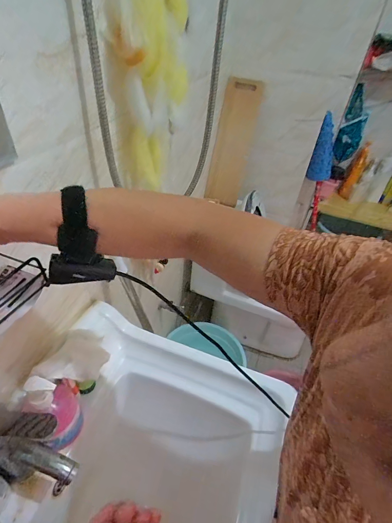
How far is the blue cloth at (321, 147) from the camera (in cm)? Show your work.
Edges: (331, 112), (309, 180)
True size ≈ 31.9 cm
Size in pixels = √((331 − 309)² + (180 − 112)²) = 71 px
Focal length ≈ 300 px
Distance from the camera = focal length × true size ÷ size in pixels = 300 × 31.9 ÷ 71 = 134.8 cm
